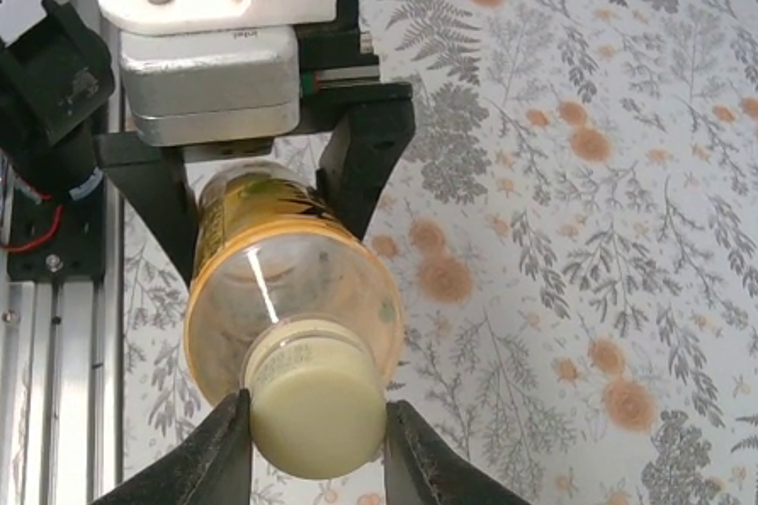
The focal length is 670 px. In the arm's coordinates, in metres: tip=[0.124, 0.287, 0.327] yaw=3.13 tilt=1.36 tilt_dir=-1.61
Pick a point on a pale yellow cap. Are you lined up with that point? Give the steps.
Pale yellow cap: at (315, 407)
Spot straight below the gripper: (320, 413)
Gap right in the picture ~ -0.002 m
Gap up in the picture ~ -0.003 m
Picture right, in the arm's axes = (cos(yaw), sin(yaw)) = (cos(3.13), sin(3.13)) = (-1.000, 0.012)
Picture up, in the arm's axes = (-sin(yaw), cos(yaw)) = (-0.012, -1.000)
Move = gap right * picture right + gap up * picture up = -0.002 * (-1.000, 0.012) + (-0.003) * (-0.012, -1.000) = (0.002, 0.003) m
Goal = tip + move = (0.124, 0.287) + (0.002, 0.003) = (0.126, 0.290) m
Length of the move = sqrt(0.002**2 + 0.003**2) = 0.004 m
Lined up (within 0.02 m)? 0.004 < 0.02, so yes
